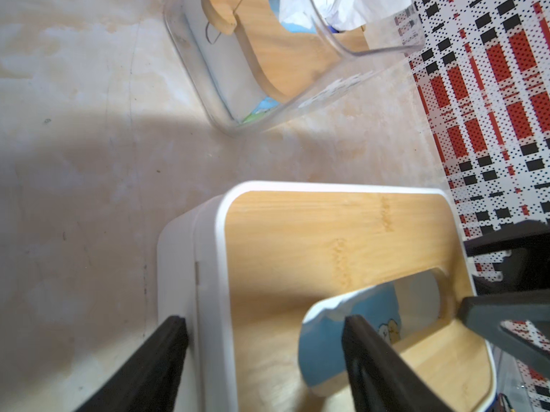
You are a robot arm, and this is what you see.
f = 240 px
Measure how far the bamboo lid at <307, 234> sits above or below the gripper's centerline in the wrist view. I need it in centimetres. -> up: 2.6
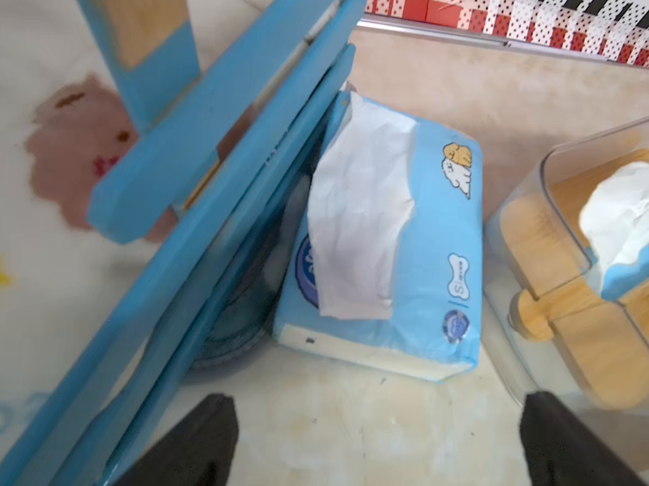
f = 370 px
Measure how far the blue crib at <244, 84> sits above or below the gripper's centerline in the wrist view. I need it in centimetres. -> up: 6.9
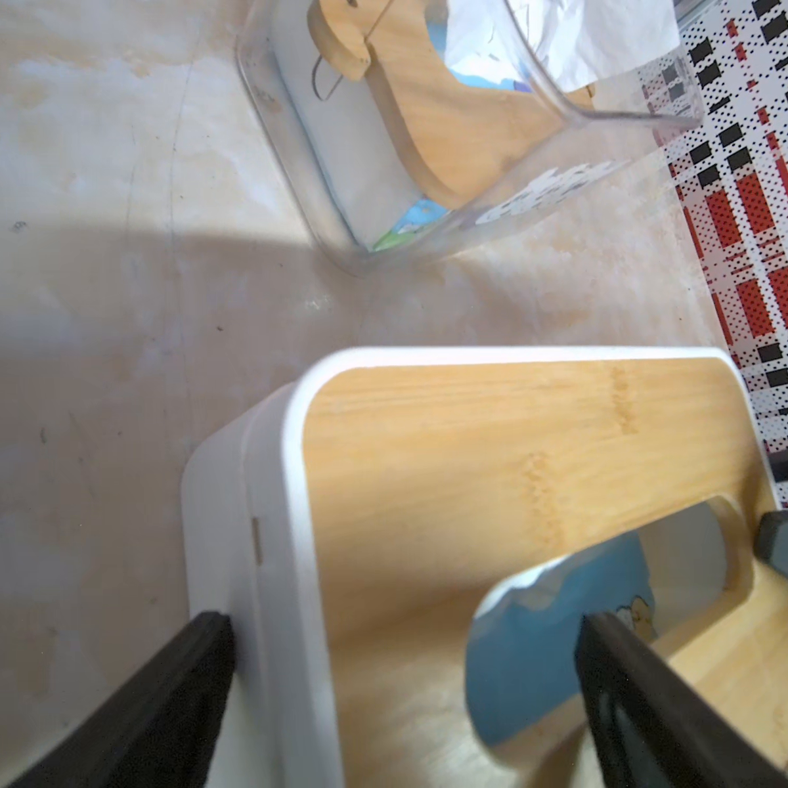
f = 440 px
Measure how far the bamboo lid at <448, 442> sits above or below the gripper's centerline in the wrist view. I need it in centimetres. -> up: 3.9
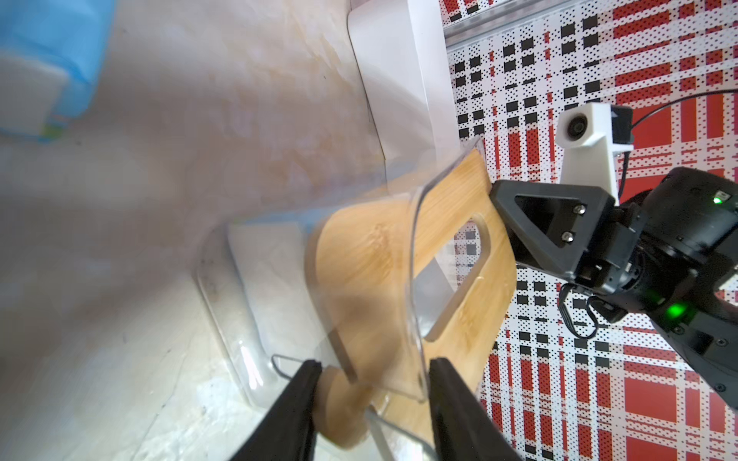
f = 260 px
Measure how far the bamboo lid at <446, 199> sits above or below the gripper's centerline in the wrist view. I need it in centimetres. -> up: 3.6
